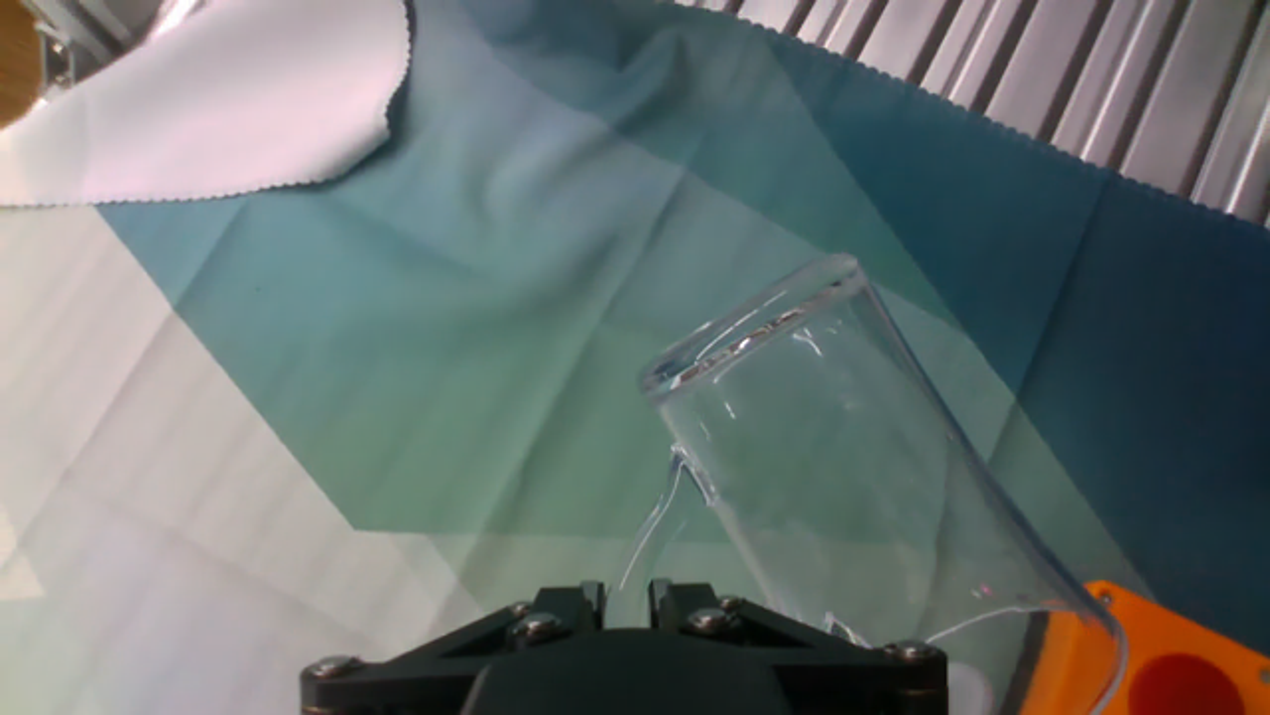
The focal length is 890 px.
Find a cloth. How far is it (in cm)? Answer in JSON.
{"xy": [241, 106], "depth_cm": 56.5}
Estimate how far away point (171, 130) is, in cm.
56.4
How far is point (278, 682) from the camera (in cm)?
45.8
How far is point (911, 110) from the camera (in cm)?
51.8
